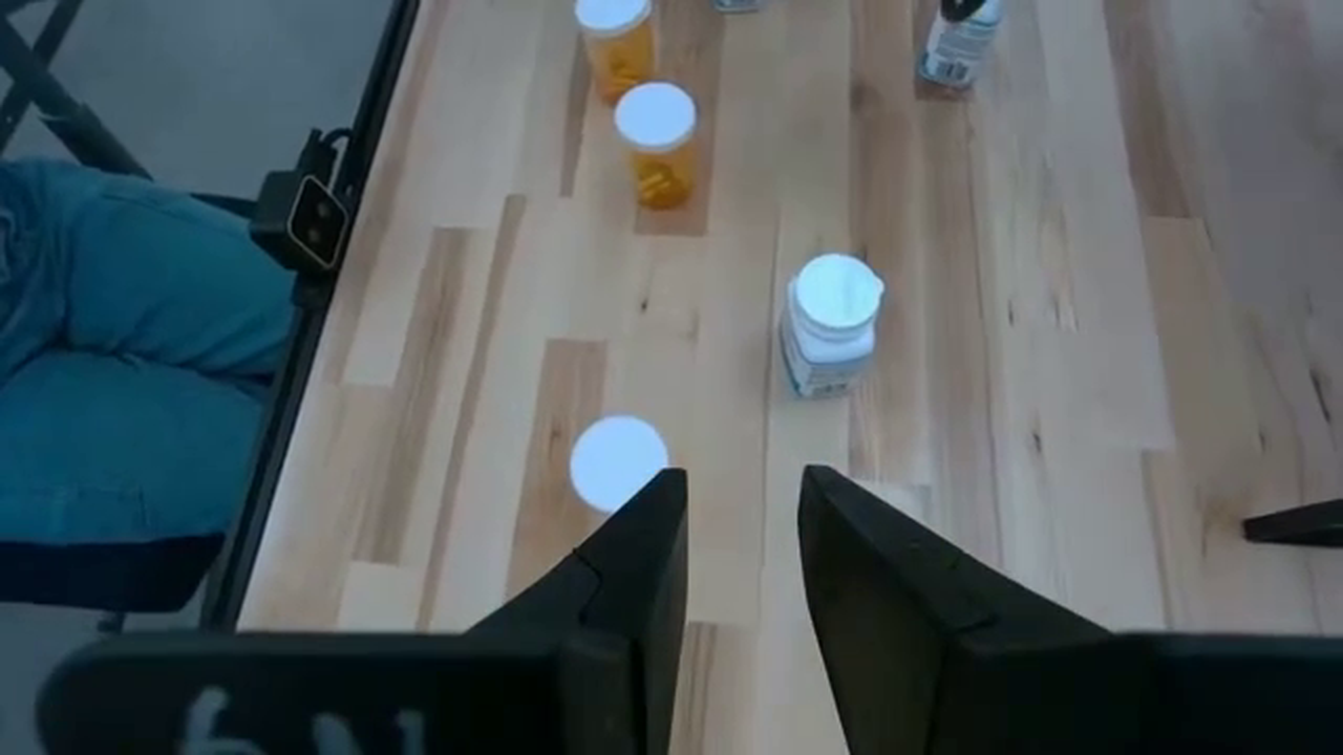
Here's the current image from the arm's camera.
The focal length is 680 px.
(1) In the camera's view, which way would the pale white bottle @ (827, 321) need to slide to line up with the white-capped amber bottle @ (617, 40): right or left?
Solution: left
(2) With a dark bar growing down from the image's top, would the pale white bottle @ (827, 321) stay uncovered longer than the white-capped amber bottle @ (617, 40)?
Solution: yes
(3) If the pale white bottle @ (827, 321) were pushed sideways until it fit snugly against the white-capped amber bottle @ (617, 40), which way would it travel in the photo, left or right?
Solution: left
